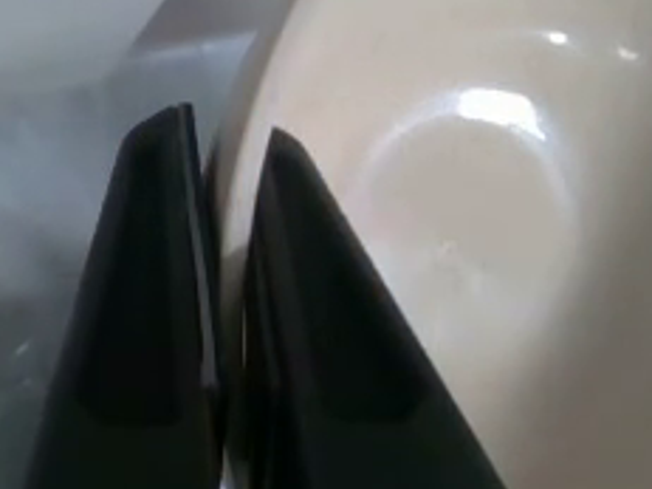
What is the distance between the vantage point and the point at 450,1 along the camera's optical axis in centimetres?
15.4

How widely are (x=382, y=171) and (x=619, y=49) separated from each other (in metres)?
0.050

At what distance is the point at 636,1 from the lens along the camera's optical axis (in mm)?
171

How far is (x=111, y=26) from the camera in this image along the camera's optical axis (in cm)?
54.3

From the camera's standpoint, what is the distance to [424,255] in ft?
0.564

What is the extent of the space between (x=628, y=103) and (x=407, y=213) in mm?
48

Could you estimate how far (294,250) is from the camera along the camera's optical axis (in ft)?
0.312

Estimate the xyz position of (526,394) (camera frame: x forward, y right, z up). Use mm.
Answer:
(181, 36, -27)

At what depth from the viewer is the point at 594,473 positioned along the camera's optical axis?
179 millimetres

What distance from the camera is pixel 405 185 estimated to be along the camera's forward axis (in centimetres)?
16.8

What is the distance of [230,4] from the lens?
704 millimetres

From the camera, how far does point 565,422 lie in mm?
182

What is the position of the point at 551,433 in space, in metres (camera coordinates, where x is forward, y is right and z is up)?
(0.181, 0.040, -0.034)

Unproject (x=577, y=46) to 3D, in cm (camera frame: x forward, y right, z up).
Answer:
(17.4, 4.4, 3.6)
